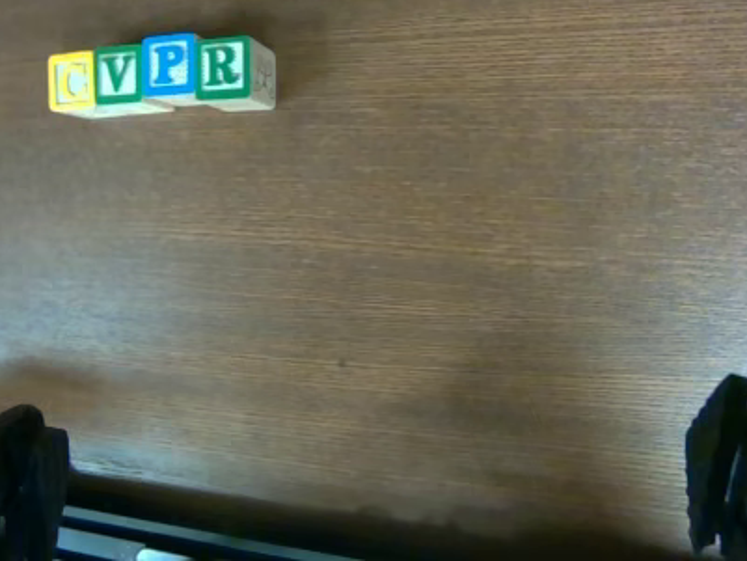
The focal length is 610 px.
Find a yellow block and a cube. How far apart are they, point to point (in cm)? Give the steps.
Yellow block: at (71, 66), depth ~ 32.2 cm
Cube: at (235, 60), depth ~ 29.3 cm
Gap in the image plane ~ 9.3 cm
Depth gap = 32.2 - 29.3 = 2.9 cm
Total distance = sqrt(gap in the image plane**2 + depth gap**2) = sqrt(9.3**2 + 2.9**2) = 9.7 cm
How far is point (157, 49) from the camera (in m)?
0.305
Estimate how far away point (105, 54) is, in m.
0.315
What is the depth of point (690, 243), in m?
0.264
